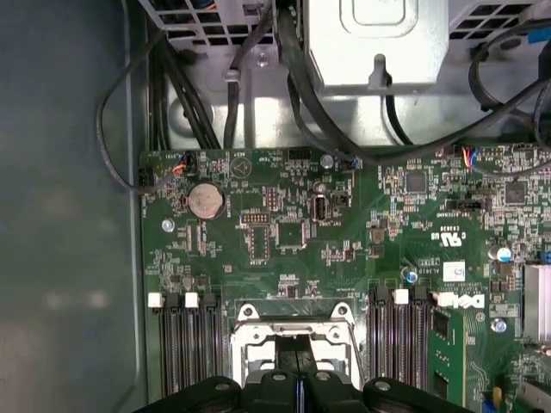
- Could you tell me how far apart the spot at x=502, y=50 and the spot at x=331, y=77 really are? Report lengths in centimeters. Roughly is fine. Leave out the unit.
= 16
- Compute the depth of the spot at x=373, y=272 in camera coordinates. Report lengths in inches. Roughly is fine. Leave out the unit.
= 8
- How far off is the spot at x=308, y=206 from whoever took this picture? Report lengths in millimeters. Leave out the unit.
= 201
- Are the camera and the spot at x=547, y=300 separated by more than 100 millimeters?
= yep
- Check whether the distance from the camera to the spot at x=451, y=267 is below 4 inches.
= nope
